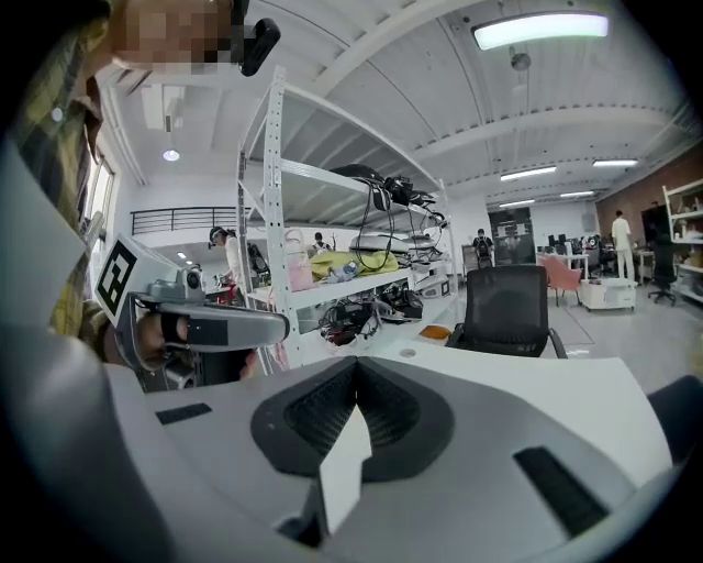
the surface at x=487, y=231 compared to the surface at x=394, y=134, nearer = surface at x=394, y=134
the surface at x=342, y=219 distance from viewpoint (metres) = 1.24
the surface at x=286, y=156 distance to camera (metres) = 0.92
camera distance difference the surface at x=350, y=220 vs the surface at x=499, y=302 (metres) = 0.51
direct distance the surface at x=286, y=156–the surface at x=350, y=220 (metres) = 0.67
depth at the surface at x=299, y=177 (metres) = 0.50
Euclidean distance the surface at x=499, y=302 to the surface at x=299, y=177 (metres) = 1.18
